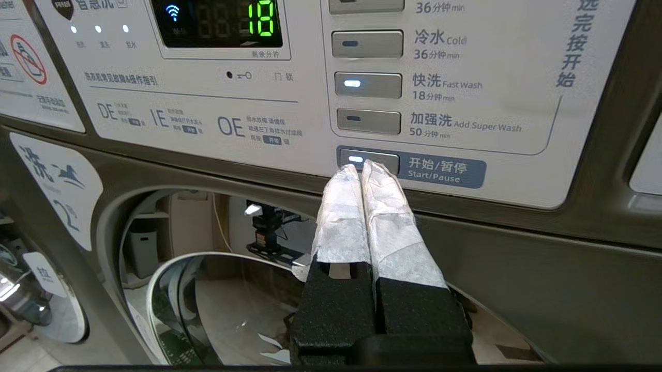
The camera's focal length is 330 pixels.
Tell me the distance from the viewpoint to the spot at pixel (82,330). ~64.4cm
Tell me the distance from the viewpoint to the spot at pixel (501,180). ~14.6cm
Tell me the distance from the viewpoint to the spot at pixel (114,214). ~33.5cm
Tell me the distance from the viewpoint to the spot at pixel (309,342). ~7.0cm
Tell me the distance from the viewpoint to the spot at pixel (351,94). ~15.0cm
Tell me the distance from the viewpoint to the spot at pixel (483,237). ~16.5cm
